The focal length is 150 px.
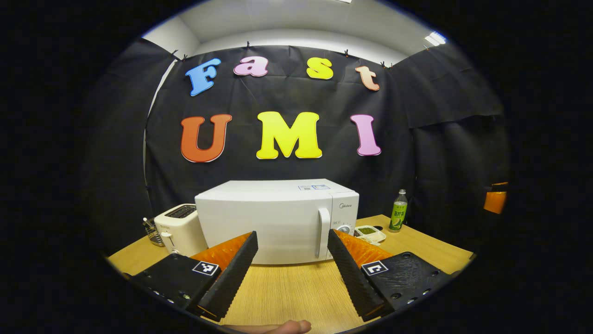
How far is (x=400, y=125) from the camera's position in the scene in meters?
0.775

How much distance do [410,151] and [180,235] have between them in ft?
4.126

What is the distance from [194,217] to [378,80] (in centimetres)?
132.5

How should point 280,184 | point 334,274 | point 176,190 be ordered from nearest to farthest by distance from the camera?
point 334,274
point 280,184
point 176,190

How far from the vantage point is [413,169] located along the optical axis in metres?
0.795

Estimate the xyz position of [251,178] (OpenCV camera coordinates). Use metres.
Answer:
(-0.211, 0.049, 0.690)

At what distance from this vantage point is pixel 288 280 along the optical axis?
0.854ft

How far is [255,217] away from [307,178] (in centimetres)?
46.4

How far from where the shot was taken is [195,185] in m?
0.631

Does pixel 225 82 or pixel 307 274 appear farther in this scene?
pixel 225 82

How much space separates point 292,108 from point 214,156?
486 millimetres

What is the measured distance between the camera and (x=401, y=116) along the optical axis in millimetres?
774

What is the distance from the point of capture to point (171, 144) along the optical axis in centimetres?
59.3

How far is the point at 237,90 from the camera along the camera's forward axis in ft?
2.215

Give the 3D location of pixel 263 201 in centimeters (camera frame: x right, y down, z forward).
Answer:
(-6.5, 7.5, 29.6)

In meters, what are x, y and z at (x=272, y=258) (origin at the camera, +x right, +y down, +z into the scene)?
(-0.059, 0.259, 0.313)

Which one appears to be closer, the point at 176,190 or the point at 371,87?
the point at 176,190

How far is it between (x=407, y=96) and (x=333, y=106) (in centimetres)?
62.4

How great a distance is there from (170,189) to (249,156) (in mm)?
515

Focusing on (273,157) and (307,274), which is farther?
(273,157)

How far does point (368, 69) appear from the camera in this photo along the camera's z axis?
30.03 inches

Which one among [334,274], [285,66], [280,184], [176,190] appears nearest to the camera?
[334,274]

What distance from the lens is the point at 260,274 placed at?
0.277 m
